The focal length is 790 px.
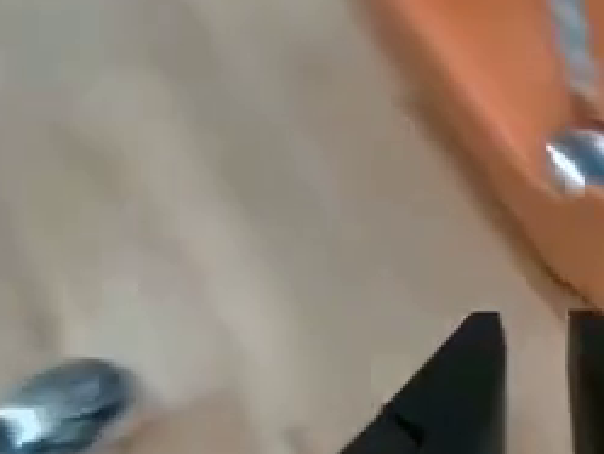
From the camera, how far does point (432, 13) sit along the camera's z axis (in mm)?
311

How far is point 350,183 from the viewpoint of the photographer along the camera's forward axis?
27.8 cm

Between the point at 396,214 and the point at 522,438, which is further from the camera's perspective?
the point at 396,214

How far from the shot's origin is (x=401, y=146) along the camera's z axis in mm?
284

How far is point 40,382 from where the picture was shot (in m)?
0.246

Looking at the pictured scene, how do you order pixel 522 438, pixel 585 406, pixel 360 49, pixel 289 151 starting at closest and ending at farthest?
pixel 585 406 → pixel 522 438 → pixel 289 151 → pixel 360 49

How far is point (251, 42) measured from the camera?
0.316 metres

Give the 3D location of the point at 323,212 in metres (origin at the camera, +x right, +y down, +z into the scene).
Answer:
(0.009, -0.005, 0.274)

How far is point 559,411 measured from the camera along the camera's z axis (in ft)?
0.757

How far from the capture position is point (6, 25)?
329mm

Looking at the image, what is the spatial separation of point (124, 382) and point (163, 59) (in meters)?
0.129

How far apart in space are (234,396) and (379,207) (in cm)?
7.9

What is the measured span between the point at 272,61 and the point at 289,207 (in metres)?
0.066

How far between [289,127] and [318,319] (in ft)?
0.251

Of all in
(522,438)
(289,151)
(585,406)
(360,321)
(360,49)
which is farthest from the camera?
(360,49)

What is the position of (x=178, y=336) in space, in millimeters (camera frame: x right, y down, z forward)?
(-36, 34, 256)

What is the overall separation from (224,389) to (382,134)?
0.347 ft

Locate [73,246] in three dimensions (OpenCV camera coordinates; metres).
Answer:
(-0.072, 0.006, 0.276)

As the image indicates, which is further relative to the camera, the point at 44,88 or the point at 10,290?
the point at 44,88

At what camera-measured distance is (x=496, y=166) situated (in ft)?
0.776

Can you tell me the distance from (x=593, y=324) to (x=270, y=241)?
18.3 centimetres

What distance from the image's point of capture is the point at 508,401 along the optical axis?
234 mm

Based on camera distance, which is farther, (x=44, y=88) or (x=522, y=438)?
(x=44, y=88)
